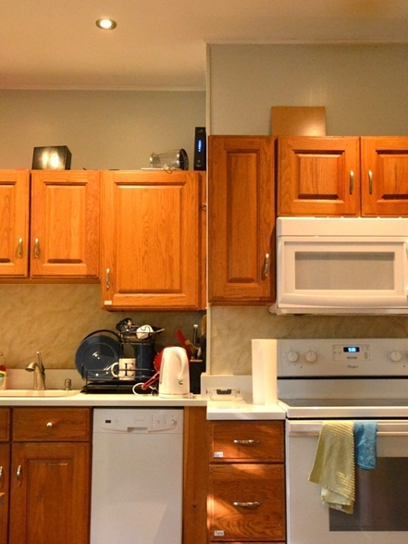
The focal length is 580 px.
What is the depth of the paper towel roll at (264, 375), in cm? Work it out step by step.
Endpoints: (264, 338), (265, 405)
True span ≈ 27.4 cm
Span in pixels = √((265 − 264)² + (405 − 338)²) = 67 px
Distance from the camera = focal length × true span / span in pixels = 580 × 27.4 / 67 = 237.2 cm
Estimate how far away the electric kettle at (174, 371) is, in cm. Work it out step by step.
Endpoints: (174, 346), (174, 395)
True span ≈ 23.5 cm
Span in pixels = 395 − 346 = 49 px
Distance from the camera = focal length × true span / span in pixels = 580 × 23.5 / 49 = 278.2 cm
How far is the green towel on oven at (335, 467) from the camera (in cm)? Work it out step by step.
Endpoints: (333, 421), (331, 508)
True span ≈ 31.4 cm
Span in pixels = √((333 − 331)² + (508 − 421)²) = 87 px
Distance from the camera = focal length × true span / span in pixels = 580 × 31.4 / 87 = 209.3 cm
